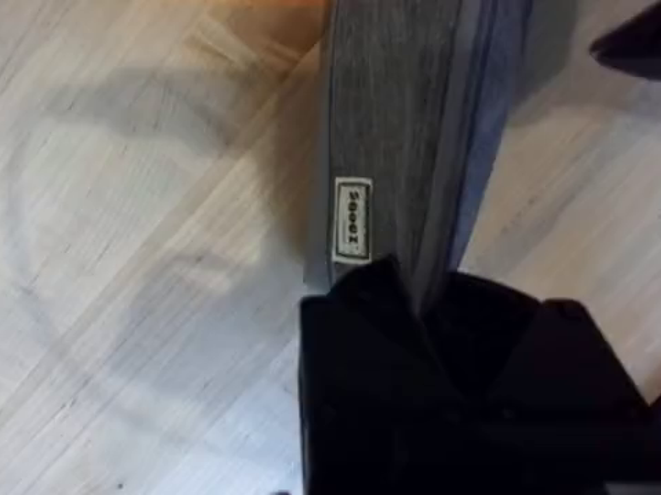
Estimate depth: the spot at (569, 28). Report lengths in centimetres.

about 26.5 centimetres

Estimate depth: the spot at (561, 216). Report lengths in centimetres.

about 28.5 centimetres

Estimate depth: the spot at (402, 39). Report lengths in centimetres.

about 19.2 centimetres

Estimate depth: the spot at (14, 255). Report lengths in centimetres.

about 23.1 centimetres

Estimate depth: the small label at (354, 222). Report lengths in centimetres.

about 21.6 centimetres

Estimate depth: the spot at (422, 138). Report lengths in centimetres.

about 18.5 centimetres

